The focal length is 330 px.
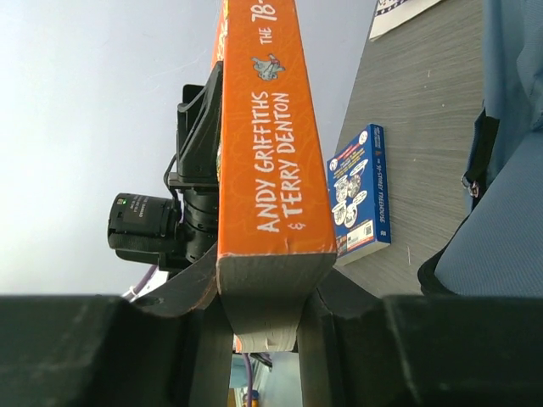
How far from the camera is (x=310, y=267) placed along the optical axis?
73 mm

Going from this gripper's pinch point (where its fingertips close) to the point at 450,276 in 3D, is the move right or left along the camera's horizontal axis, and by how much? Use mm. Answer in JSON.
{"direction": "right", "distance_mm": 89}

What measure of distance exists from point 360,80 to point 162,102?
0.389 metres

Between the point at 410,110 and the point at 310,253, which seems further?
the point at 410,110

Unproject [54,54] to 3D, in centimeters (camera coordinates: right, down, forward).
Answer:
(-39.6, -27.0, 59.7)

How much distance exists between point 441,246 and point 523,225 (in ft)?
0.670

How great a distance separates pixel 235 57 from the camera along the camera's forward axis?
0.093 metres

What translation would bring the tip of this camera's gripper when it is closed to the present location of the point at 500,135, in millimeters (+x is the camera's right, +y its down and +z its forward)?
(160, -65, 79)

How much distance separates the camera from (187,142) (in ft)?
0.814

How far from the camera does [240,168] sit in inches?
2.95

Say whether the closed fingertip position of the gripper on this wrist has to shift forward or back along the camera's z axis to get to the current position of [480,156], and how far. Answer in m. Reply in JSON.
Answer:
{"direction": "forward", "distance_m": 0.080}

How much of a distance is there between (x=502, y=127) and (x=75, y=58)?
68.0 centimetres

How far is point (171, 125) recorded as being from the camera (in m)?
0.663

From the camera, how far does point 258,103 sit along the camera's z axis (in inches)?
3.33

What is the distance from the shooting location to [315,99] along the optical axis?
710 mm

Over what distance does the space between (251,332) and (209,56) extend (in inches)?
25.47

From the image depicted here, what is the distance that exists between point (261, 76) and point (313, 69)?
66.1 centimetres

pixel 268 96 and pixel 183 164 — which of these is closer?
pixel 268 96

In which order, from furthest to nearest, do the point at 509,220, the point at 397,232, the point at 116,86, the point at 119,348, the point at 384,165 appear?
the point at 116,86 > the point at 384,165 > the point at 397,232 > the point at 509,220 > the point at 119,348

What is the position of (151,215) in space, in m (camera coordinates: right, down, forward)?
(-0.111, 0.012, 0.304)

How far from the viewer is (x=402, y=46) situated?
0.514 meters

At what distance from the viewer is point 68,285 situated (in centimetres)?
69.6

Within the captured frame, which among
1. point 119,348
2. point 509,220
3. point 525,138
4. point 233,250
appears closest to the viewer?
point 119,348

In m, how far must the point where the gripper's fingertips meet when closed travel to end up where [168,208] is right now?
0.187

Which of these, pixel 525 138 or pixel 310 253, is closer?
pixel 310 253

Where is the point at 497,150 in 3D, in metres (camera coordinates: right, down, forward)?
(0.155, -0.036, 0.227)

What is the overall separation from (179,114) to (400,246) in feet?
1.012
